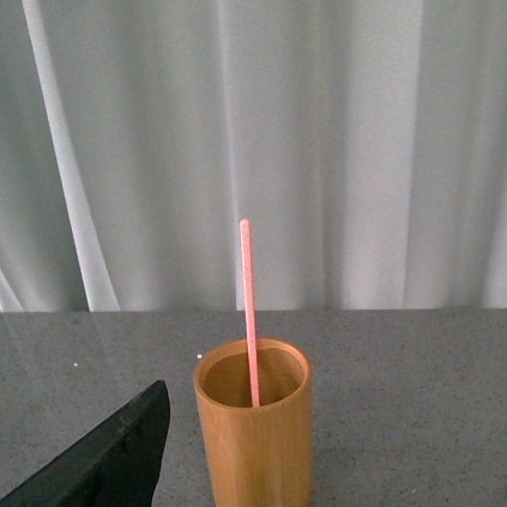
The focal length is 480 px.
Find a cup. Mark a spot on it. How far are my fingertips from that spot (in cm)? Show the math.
Where the fingertips would meet: pixel (354, 395), depth ≈ 10.0 cm
Cup: pixel (257, 446), depth ≈ 32.2 cm
Ahead = object depth - fingertip depth = 32.2 - 10.0 = 22.2 cm
Right of the fingertips ≈ -4.9 cm
Down from the fingertips ≈ 8.4 cm
Straight-line distance = √(ahead² + right² + down²) = √(22.2² + (-4.9)² + 8.4²) = 24.2 cm
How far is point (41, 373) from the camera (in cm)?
54.2
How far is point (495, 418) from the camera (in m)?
0.48
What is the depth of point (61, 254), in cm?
63.7
